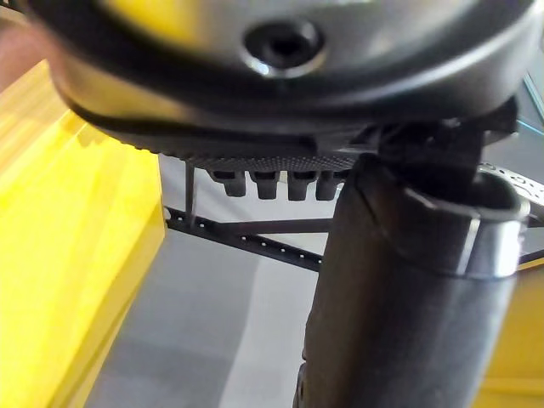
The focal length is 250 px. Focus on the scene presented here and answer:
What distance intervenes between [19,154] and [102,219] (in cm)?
15.3

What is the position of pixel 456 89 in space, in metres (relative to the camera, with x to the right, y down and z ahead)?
(0.030, -0.022, 0.044)

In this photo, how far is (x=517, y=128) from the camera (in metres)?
0.052

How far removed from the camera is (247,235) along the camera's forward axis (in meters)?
0.616

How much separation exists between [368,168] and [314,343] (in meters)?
0.049

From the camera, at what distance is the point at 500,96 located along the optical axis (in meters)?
0.047

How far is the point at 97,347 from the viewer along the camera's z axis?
0.417 meters

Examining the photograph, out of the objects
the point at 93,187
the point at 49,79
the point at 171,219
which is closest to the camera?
the point at 49,79

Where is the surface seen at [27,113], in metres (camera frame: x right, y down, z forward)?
(-0.165, -0.067, 0.160)

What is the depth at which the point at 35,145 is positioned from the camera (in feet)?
0.531

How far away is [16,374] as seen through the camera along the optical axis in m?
0.210

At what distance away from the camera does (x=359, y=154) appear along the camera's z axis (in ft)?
0.205

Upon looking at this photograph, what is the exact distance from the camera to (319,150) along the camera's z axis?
0.062m

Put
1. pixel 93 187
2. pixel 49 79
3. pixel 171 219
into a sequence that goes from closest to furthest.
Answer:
pixel 49 79 → pixel 93 187 → pixel 171 219

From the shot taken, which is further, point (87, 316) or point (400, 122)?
point (87, 316)

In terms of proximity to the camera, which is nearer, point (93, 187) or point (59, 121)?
point (59, 121)

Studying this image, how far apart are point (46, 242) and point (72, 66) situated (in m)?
0.231

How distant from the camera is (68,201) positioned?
0.219 metres

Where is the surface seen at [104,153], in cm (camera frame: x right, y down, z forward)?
(-18.0, -6.4, 25.5)

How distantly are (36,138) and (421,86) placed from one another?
0.219m

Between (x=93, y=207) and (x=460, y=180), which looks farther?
(x=93, y=207)

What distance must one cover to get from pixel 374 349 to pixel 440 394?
14 mm

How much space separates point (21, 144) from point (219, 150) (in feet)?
0.577
